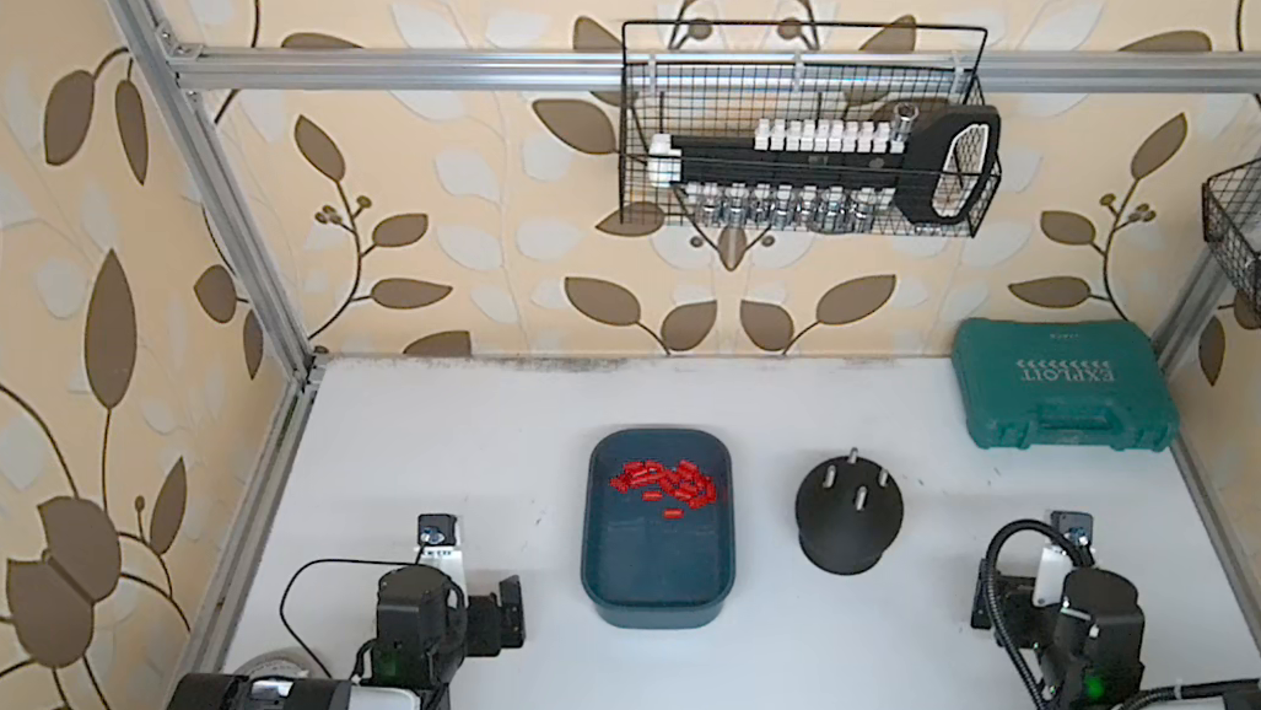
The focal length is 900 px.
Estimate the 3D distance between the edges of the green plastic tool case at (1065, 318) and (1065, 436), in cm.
16.4
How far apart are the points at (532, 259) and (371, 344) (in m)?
0.277
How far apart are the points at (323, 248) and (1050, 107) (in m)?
0.869
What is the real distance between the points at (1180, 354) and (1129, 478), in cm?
23.4
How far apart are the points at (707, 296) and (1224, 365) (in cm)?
66.6
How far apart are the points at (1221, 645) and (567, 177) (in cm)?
88.0
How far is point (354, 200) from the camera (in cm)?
108.3
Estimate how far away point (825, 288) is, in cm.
118.6
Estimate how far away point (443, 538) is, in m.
0.843
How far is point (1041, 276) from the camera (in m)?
1.159
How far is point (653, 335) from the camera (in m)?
1.242
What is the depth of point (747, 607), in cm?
99.6
